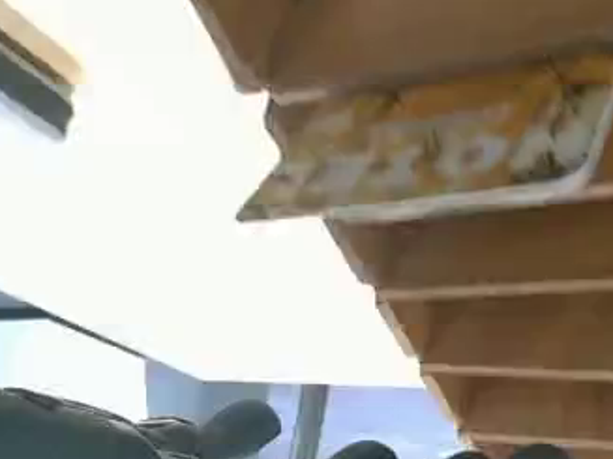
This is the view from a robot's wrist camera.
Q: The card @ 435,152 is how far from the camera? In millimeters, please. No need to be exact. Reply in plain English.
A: The card @ 435,152 sits about 110mm away.
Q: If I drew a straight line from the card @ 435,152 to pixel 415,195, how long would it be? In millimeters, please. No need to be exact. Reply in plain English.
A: It comes to 10mm.
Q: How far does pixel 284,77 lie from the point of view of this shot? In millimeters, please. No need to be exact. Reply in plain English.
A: Depth: 149mm.
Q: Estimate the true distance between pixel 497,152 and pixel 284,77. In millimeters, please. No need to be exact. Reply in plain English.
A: Just about 57mm.
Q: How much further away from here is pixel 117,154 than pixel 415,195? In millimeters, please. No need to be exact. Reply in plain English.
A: Pixel 117,154 sits 276mm further back.
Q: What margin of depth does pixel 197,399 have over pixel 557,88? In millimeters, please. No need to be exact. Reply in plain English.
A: Just about 1440mm.
